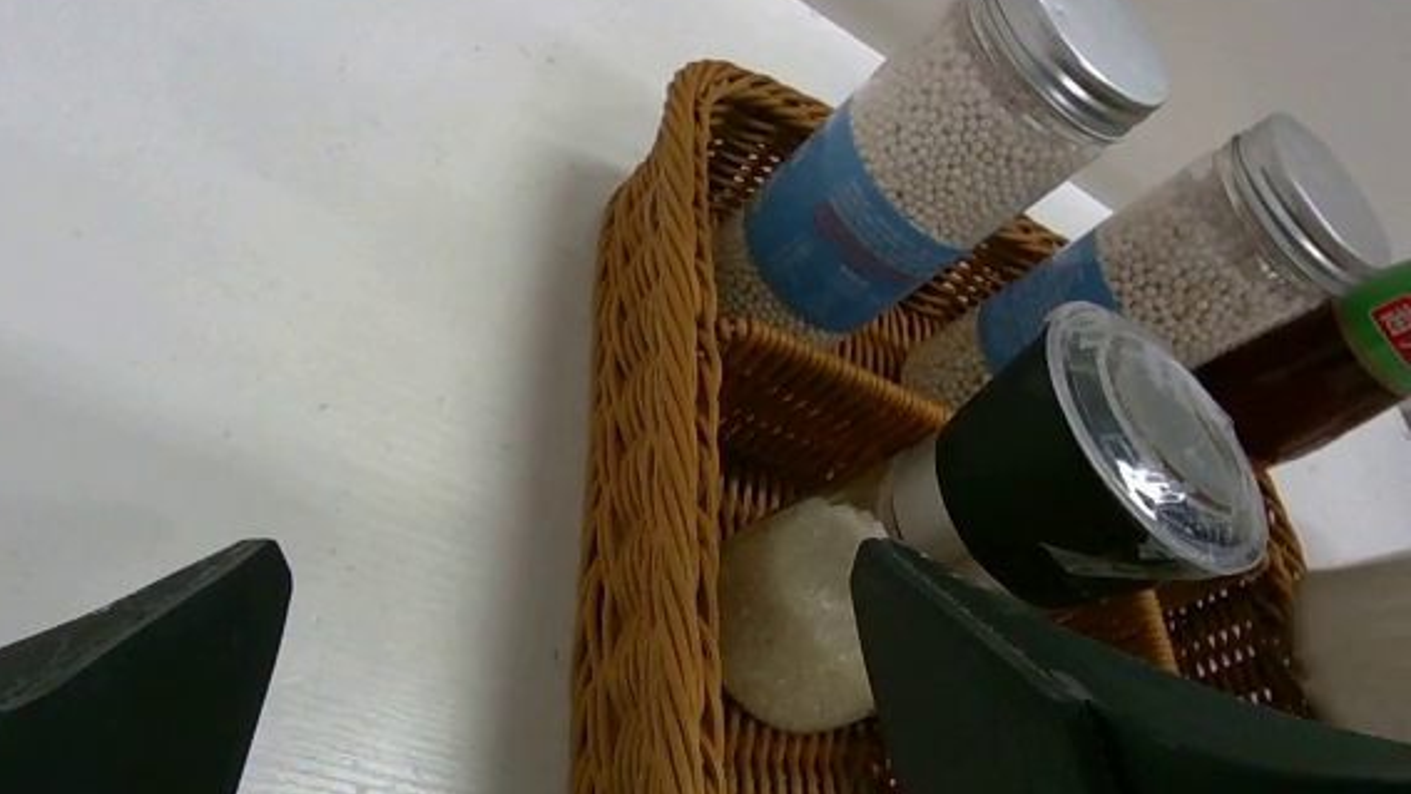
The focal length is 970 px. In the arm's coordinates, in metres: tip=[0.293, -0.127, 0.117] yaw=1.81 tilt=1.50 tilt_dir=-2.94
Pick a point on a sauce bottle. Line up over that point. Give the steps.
Sauce bottle: at (1330, 367)
Going straight down, the gripper lands at: (341, 747)
Error right in the picture: about 0.263 m
Error up in the picture: about 0.130 m
Picture right, in the arm's axes = (cos(yaw), sin(yaw)) = (cos(1.81), sin(1.81)) = (-0.237, 0.972)
Picture up, in the arm's axes = (-sin(yaw), cos(yaw)) = (-0.972, -0.237)
Move = error right * picture right + error up * picture up = 0.263 * (-0.237, 0.972) + 0.130 * (-0.972, -0.237) = (-0.189, 0.225) m
New position = tip + move = (0.293, -0.127) + (-0.189, 0.225) = (0.104, 0.098) m
Length of the move = sqrt((-0.189)^2 + 0.225^2) = 0.294 m
Lined up before the move (within 0.02 m)? 0.294 >= 0.02, so no
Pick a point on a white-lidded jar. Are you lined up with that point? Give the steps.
White-lidded jar: at (1038, 68)
Going straight down, the gripper lands at: (341, 747)
Error right in the picture: about 0.101 m
Error up in the picture: about 0.141 m
Picture right, in the arm's axes = (cos(yaw), sin(yaw)) = (cos(1.81), sin(1.81)) = (-0.237, 0.972)
Picture up, in the arm's axes = (-sin(yaw), cos(yaw)) = (-0.972, -0.237)
Move = error right * picture right + error up * picture up = 0.101 * (-0.237, 0.972) + 0.141 * (-0.972, -0.237) = (-0.161, 0.065) m
New position = tip + move = (0.293, -0.127) + (-0.161, 0.065) = (0.132, -0.062) m
Length of the move = sqrt((-0.161)^2 + 0.065^2) = 0.174 m
Lined up (within 0.02 m)? 0.174 >= 0.02, so no
